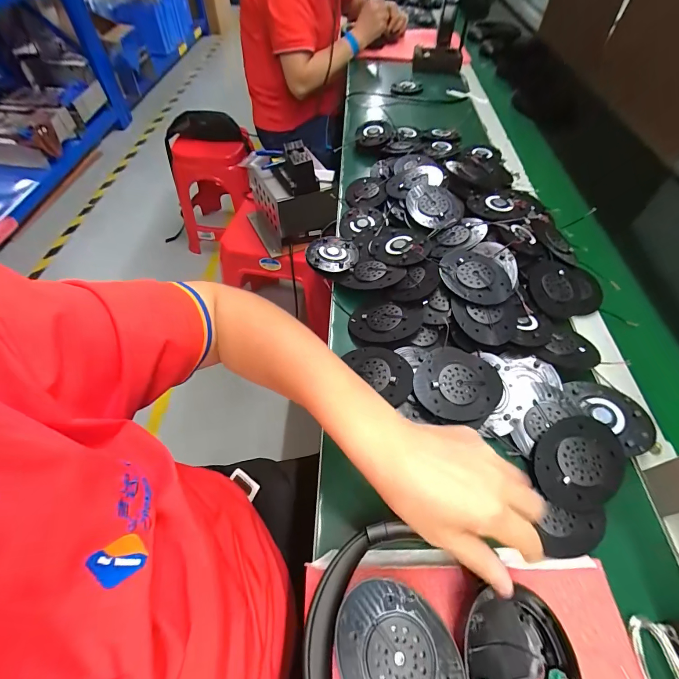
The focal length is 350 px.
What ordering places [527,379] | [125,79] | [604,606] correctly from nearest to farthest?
[604,606], [527,379], [125,79]

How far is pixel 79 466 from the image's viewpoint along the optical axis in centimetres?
18.7

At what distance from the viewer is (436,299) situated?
40.6 cm

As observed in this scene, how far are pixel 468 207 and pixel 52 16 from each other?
8.116 ft

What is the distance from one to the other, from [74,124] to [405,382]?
209.4cm

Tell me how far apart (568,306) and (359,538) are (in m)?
0.361

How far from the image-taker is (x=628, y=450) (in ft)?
1.056

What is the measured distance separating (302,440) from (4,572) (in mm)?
652

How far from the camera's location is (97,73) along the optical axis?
5.165 feet

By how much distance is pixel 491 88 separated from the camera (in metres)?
1.011

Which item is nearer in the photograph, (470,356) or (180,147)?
(470,356)

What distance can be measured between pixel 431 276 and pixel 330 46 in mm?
832

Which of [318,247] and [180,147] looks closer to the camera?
[318,247]

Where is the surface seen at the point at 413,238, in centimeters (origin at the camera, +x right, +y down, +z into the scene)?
(9.8, -13.5, 46.5)

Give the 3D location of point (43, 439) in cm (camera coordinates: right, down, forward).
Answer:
(-14.9, 5.1, 17.6)

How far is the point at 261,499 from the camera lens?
49.3 cm

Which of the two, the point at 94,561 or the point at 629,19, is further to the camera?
the point at 629,19

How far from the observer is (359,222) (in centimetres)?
52.4

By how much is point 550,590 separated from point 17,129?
2203 millimetres

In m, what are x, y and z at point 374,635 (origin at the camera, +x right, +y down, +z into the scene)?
(0.023, 0.194, 0.229)

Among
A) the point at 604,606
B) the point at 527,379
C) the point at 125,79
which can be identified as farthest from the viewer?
the point at 125,79

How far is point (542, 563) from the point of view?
0.278 meters

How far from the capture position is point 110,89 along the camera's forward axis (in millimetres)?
1603
